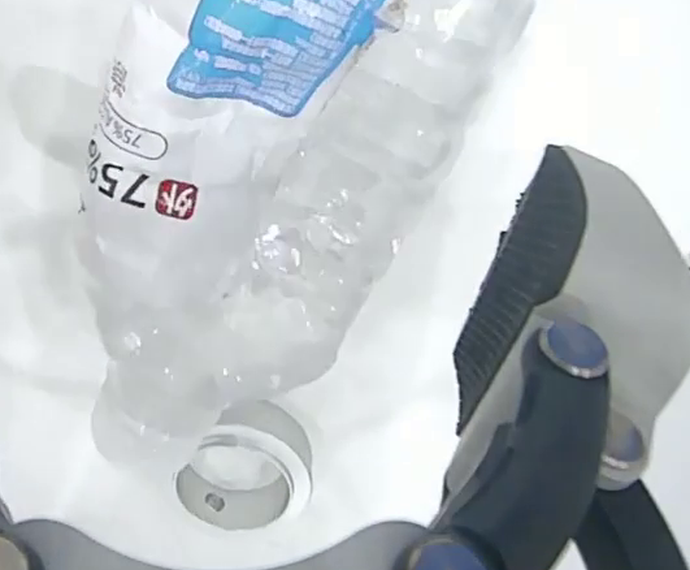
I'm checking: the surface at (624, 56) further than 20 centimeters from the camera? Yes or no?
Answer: No
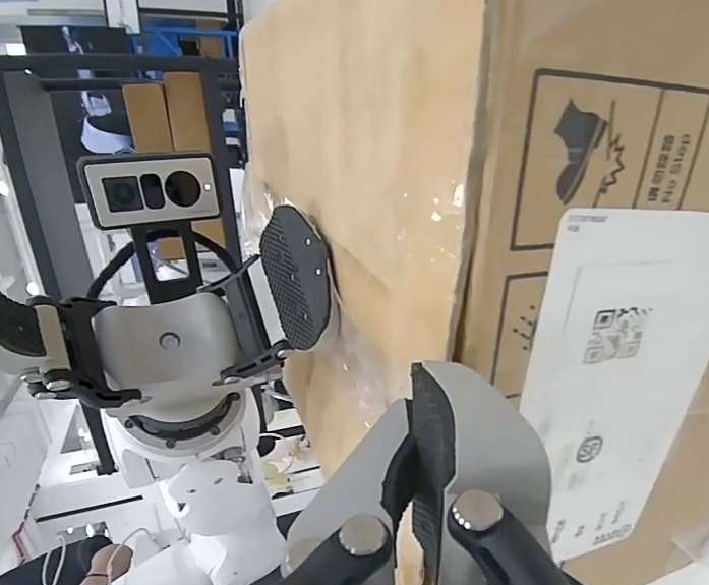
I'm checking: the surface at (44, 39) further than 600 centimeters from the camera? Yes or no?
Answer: No
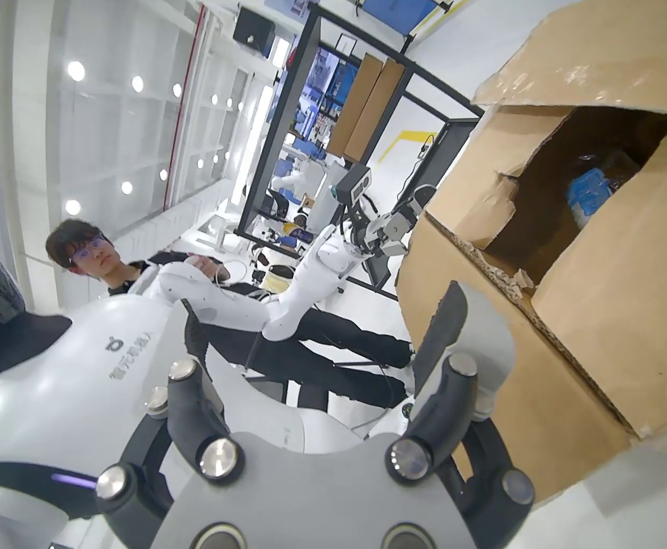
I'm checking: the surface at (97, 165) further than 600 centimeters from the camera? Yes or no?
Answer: No
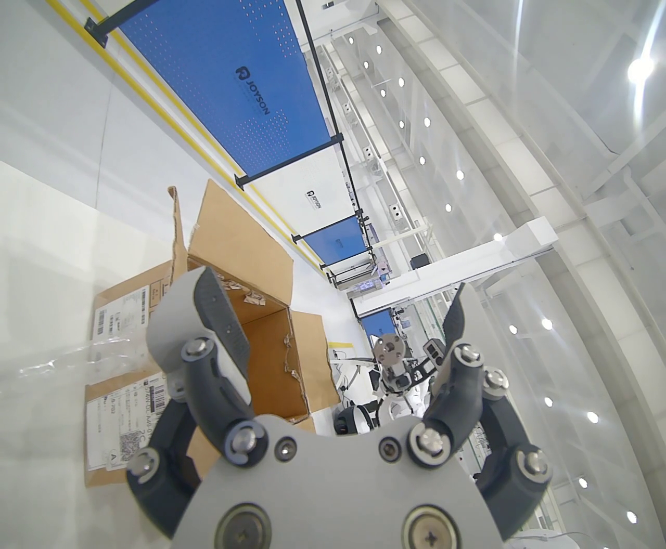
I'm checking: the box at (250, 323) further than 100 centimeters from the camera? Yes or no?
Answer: No
